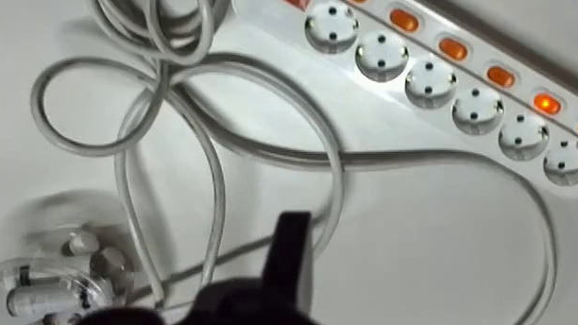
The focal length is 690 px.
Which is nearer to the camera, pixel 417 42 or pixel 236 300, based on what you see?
pixel 236 300

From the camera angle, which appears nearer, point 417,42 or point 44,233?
point 417,42

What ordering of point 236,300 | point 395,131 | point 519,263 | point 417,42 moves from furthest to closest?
point 519,263 → point 395,131 → point 417,42 → point 236,300

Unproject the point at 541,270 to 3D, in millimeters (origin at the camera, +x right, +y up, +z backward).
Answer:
(228, -98, -603)

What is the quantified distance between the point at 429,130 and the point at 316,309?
0.665 ft

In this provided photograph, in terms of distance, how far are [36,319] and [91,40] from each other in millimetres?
240

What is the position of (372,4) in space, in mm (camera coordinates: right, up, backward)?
(60, 113, -491)

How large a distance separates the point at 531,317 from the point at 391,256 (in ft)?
0.468

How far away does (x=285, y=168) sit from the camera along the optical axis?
0.591 meters

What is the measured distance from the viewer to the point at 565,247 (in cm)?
59.1

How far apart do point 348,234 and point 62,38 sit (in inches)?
11.06

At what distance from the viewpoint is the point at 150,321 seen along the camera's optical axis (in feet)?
0.368

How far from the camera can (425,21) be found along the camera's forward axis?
0.492 meters

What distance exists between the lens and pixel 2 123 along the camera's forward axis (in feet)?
1.972

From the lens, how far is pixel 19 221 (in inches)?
25.09

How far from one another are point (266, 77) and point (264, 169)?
8.5 centimetres

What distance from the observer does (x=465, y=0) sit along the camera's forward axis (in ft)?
1.690

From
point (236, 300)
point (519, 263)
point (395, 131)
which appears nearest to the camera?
point (236, 300)

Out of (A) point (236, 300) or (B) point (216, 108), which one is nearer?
(A) point (236, 300)

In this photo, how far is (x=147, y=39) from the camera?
1.789 ft

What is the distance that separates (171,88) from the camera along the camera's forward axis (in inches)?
22.21

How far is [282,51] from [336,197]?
0.125 metres

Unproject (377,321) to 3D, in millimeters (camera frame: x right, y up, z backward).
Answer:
(83, -149, -643)
